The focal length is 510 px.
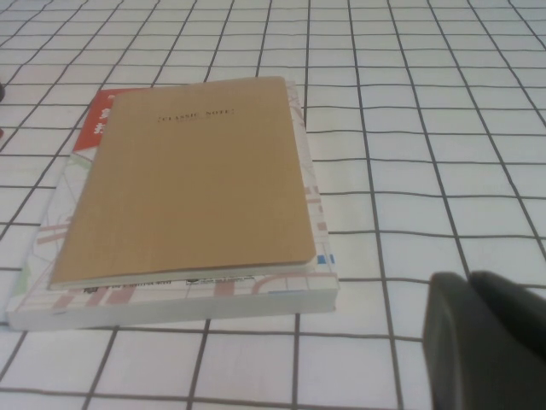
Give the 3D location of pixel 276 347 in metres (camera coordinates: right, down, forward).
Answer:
(0.005, 0.070, 0.264)

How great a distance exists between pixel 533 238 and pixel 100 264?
0.257m

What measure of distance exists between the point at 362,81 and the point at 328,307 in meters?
0.280

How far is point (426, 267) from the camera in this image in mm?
303

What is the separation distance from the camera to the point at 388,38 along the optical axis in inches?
22.20

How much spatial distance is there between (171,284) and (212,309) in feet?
0.085

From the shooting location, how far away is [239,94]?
417mm

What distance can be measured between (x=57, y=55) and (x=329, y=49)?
294mm

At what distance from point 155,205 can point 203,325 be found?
0.084 meters

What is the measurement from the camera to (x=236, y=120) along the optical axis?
38.7 centimetres

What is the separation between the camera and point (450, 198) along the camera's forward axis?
35.1 cm

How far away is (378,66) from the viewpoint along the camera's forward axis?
1.679ft

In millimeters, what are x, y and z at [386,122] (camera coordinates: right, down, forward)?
(100, -74, 431)

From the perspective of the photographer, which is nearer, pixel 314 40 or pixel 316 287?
pixel 316 287

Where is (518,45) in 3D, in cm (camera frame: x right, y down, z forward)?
(26.1, -17.1, 53.8)

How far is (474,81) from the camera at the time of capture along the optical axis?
0.479 meters

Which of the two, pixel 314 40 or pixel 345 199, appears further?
pixel 314 40

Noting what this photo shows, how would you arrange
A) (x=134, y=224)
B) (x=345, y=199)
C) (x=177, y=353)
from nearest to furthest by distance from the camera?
(x=177, y=353)
(x=134, y=224)
(x=345, y=199)

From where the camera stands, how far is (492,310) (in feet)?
0.282

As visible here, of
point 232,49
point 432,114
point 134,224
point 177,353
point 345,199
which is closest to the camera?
point 177,353

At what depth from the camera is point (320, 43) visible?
1.844 ft

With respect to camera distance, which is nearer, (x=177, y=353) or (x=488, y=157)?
(x=177, y=353)

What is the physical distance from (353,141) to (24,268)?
0.829 feet
